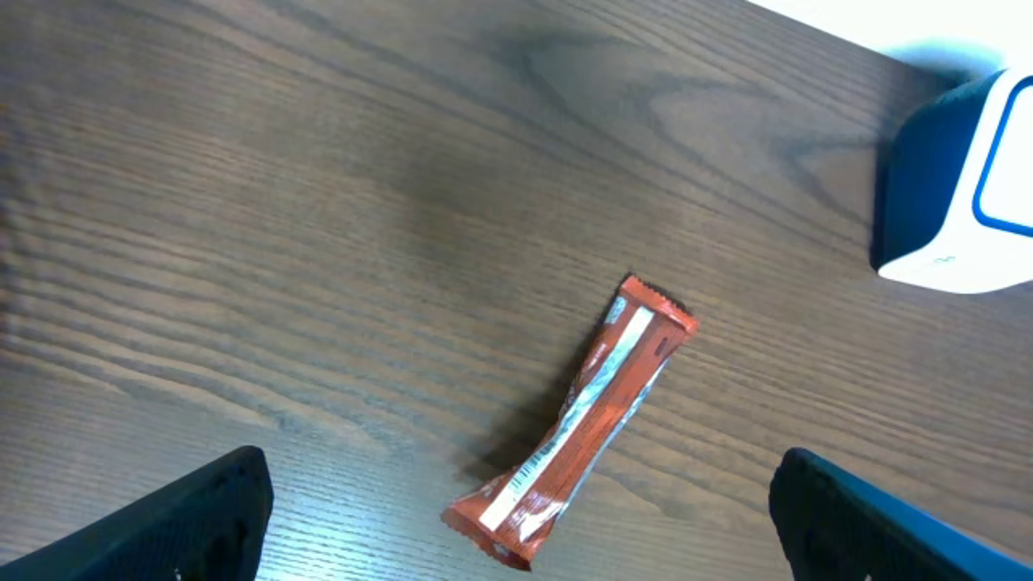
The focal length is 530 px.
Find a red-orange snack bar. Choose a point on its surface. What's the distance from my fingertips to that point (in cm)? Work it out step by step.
Where the fingertips would meet: pixel (515, 476), depth ≈ 9.5 cm
Red-orange snack bar: pixel (507, 515), depth ≈ 25.7 cm
Forward = object depth − fingertip depth = 25.7 − 9.5 = 16.2 cm
Right of the fingertips ≈ -0.5 cm
Down from the fingertips ≈ 7.6 cm
Total distance = √(forward² + right² + down²) = √(16.2² + (-0.5)² + 7.6²) = 17.9 cm
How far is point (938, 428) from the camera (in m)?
0.35
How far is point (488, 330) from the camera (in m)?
0.30
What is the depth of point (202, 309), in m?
0.28
